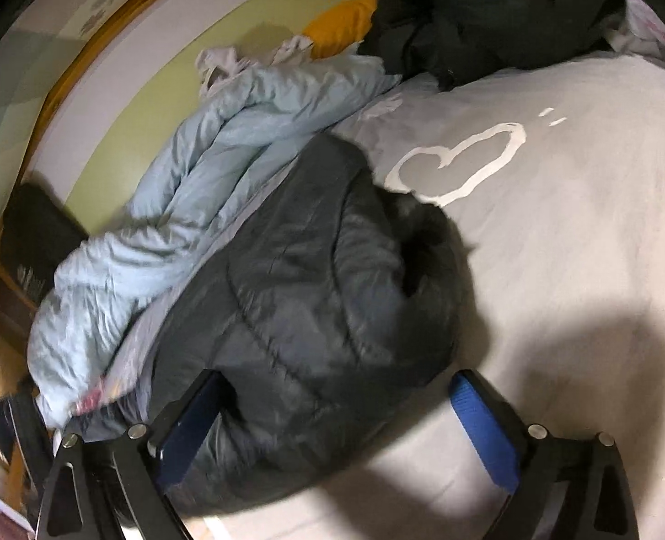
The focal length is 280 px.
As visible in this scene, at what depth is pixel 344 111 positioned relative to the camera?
555 millimetres

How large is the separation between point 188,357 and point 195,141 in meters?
0.576

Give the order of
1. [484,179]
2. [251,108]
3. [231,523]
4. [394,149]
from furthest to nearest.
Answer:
[251,108] → [394,149] → [484,179] → [231,523]

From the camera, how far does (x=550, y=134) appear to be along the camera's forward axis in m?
0.145

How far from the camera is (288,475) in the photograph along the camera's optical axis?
9.1cm

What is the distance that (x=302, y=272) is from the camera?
105 mm

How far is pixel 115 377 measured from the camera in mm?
533

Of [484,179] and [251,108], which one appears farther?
[251,108]

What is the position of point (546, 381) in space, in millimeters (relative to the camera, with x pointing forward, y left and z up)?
(76, -79, -39)

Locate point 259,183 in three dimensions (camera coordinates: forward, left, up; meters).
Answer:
(0.582, 0.159, 0.191)

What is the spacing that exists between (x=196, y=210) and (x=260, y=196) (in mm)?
154

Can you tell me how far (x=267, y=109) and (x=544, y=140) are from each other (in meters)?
0.547

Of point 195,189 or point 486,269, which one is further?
point 195,189

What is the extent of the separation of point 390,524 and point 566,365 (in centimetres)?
9.3

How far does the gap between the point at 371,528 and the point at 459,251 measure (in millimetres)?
146

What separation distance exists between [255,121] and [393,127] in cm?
33.4

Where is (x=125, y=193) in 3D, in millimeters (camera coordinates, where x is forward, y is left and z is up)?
(811, 769, 303)

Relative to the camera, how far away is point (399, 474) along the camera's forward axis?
9.0cm

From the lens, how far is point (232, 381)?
0.333 feet

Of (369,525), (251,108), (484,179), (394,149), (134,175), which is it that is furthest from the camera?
(134,175)

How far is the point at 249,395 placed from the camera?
96mm

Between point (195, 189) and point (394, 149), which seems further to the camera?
point (195, 189)

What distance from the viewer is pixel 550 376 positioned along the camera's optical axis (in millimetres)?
75
